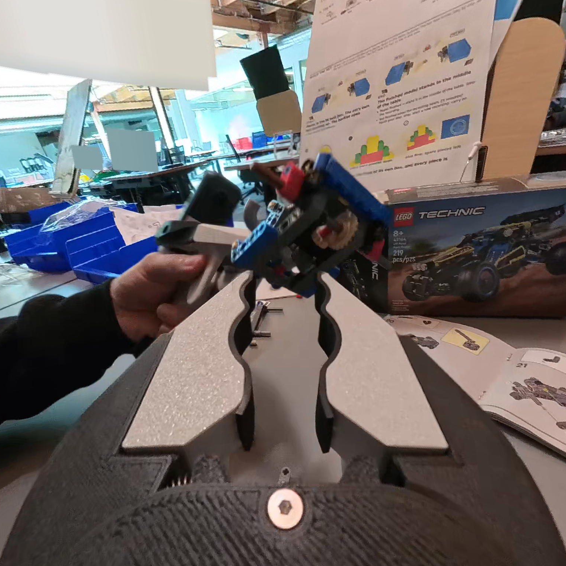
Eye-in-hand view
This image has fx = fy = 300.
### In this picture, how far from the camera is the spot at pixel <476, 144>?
373 mm

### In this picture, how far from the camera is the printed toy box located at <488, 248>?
311 mm

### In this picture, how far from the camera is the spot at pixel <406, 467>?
57 mm

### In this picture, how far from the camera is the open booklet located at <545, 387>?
238 mm

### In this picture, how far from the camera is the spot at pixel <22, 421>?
319 mm

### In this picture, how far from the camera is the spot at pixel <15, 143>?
4998 mm

